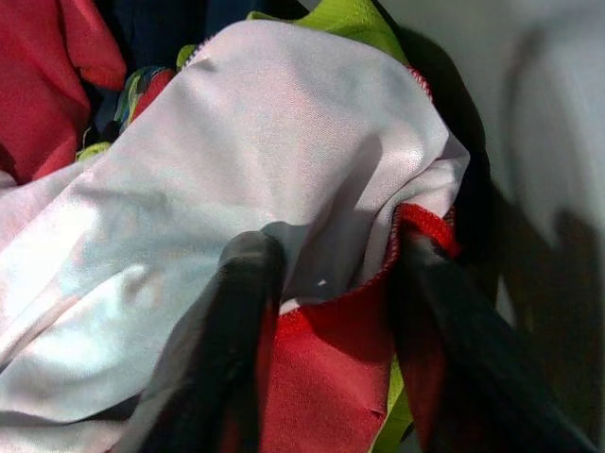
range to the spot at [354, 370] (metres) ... 0.094
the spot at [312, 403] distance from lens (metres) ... 0.097
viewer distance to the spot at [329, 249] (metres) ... 0.100
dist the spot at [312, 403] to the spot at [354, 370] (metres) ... 0.015
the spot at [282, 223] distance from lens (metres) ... 0.099
